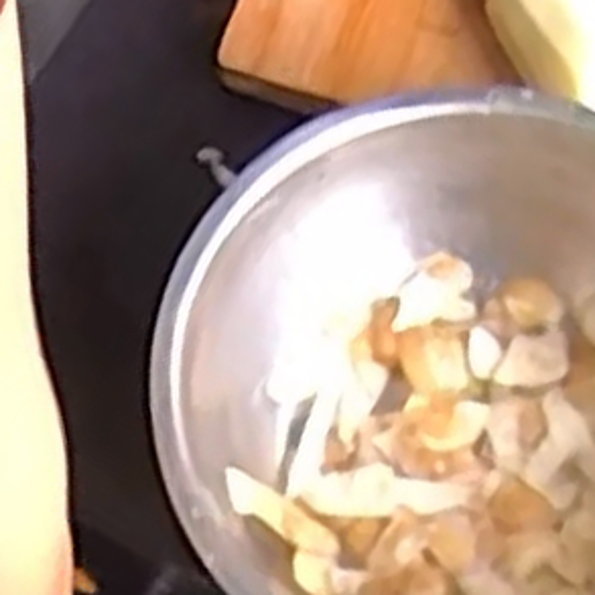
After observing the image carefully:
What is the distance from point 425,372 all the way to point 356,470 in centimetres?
4.3

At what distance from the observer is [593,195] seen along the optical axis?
0.497 meters

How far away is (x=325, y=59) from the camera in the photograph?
1.824ft

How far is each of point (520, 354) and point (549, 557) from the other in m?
0.078

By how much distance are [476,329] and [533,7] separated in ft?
0.393

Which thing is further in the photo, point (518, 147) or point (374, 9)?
point (374, 9)

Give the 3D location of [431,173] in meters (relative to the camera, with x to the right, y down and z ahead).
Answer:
(0.048, -0.044, 0.517)

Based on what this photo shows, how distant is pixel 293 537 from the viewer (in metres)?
0.504

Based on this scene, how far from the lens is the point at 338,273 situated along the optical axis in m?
0.531

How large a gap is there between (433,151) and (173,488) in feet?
0.500

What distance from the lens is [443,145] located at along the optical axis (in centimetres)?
50.9

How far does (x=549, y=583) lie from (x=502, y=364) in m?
0.083

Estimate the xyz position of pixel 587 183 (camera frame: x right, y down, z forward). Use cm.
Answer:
(9.9, -3.9, 49.5)

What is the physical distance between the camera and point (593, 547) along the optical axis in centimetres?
49.0

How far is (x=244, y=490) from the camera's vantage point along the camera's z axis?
1.632 feet

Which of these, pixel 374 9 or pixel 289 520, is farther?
pixel 374 9

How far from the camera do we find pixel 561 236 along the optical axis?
51.5 centimetres

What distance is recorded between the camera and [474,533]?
1.648 ft

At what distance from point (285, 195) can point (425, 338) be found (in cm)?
7.4

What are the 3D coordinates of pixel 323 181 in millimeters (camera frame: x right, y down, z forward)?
(9, -40, 506)
